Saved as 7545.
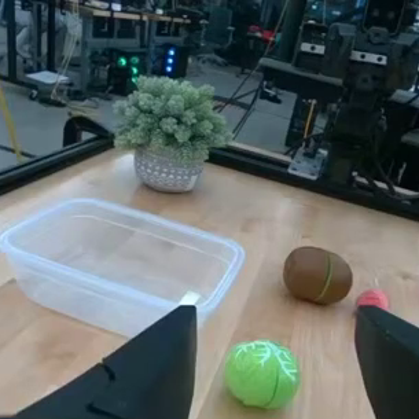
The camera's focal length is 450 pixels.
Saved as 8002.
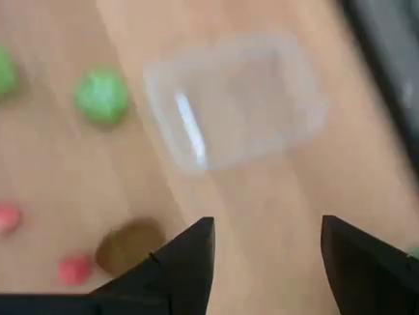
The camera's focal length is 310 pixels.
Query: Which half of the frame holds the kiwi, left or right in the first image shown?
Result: Right
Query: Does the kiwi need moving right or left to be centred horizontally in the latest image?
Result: Right
